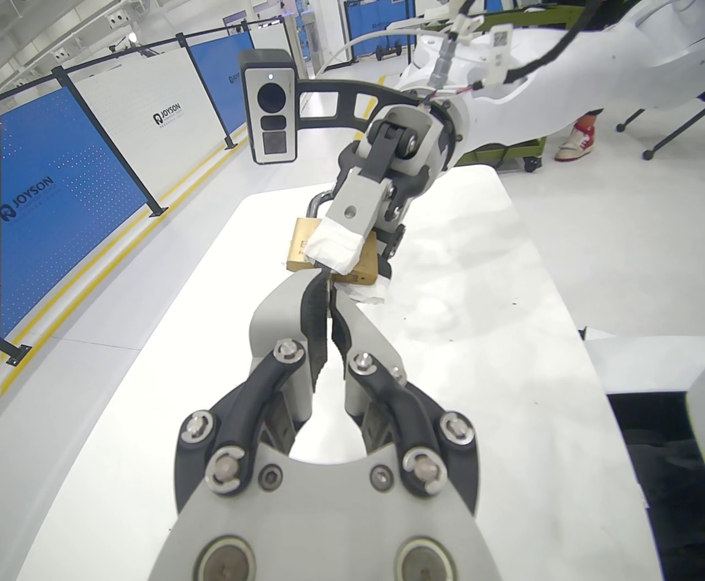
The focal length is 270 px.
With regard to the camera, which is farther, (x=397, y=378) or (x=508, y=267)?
(x=508, y=267)

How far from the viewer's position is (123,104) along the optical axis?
1.937 metres

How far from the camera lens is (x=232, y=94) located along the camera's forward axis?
10.244 ft

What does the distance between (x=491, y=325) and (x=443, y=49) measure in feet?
0.901

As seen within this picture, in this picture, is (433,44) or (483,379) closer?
(433,44)

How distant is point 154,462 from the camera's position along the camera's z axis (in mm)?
283

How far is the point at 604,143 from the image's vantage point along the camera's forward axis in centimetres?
164.8

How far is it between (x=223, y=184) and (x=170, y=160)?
0.556 m

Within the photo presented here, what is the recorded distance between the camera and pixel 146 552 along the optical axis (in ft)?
0.736

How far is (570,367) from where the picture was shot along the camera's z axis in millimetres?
261

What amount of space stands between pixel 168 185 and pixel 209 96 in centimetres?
122.5

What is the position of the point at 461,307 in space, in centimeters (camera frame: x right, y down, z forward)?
(16.5, 1.8, 33.6)

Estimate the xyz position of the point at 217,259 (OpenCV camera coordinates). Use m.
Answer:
(-0.230, -0.067, 0.522)

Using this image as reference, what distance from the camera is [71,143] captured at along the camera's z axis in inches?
63.71

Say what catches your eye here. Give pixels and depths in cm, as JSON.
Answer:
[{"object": "brass padlock", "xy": [300, 242], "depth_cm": 13.1}, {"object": "key", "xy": [329, 290], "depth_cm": 12.2}]

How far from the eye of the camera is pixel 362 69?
14.240 feet

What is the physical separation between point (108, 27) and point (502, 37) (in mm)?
5593

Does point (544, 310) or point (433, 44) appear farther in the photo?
point (544, 310)
